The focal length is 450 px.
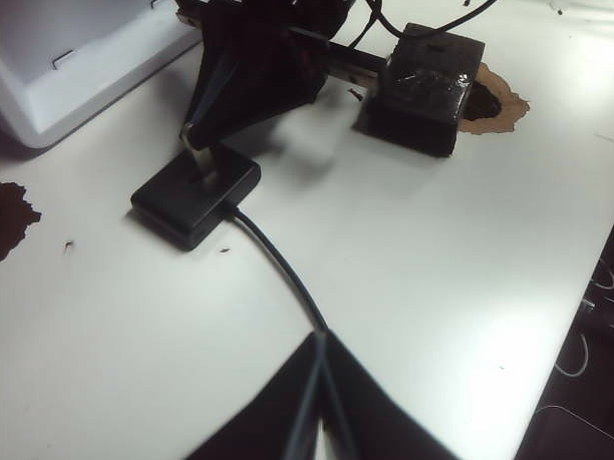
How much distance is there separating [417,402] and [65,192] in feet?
0.901

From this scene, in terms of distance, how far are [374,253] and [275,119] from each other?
0.464 ft

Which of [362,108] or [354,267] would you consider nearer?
[354,267]

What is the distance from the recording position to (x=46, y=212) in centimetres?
32.2

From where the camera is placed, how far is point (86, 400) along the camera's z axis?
10.12 inches

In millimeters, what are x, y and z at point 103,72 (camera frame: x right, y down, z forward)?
(-161, -125, 370)

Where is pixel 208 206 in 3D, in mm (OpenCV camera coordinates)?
(-64, -15, 298)

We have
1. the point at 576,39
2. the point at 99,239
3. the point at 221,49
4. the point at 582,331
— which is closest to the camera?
the point at 221,49

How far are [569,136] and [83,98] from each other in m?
0.378

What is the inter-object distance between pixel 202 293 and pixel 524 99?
0.992 feet

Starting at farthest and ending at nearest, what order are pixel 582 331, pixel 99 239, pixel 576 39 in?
pixel 582 331 → pixel 576 39 → pixel 99 239

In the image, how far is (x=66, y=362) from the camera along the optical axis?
0.879 ft

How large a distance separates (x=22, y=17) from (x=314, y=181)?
0.234 m

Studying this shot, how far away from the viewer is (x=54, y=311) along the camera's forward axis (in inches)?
11.19

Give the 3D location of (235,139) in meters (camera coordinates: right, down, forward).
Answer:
(-0.056, -0.070, 0.355)

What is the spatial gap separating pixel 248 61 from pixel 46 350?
0.206 m

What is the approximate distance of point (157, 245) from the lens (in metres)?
0.307

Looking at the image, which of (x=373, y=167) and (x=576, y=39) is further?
(x=576, y=39)

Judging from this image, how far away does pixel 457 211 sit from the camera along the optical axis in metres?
0.318

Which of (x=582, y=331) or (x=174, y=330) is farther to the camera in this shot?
(x=582, y=331)

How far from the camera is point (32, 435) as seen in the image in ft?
0.814

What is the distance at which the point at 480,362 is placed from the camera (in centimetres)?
26.3

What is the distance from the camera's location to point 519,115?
1.205ft
